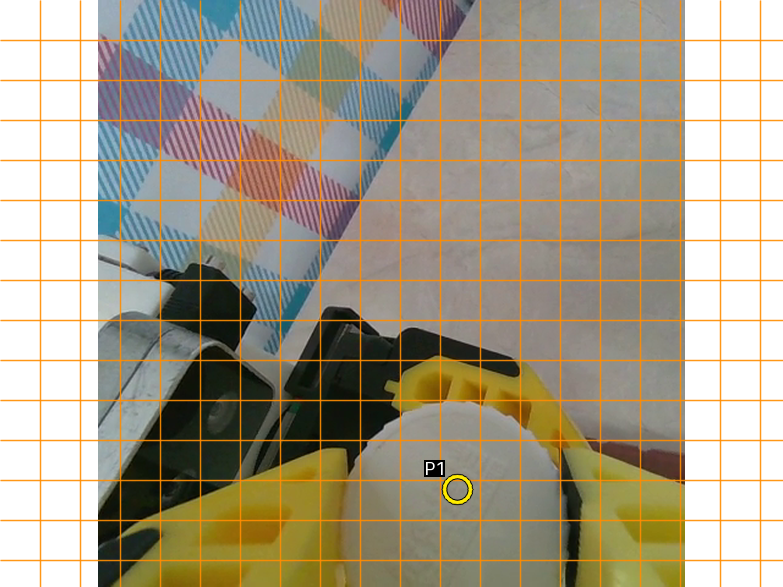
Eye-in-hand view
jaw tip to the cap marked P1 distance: 11 mm.
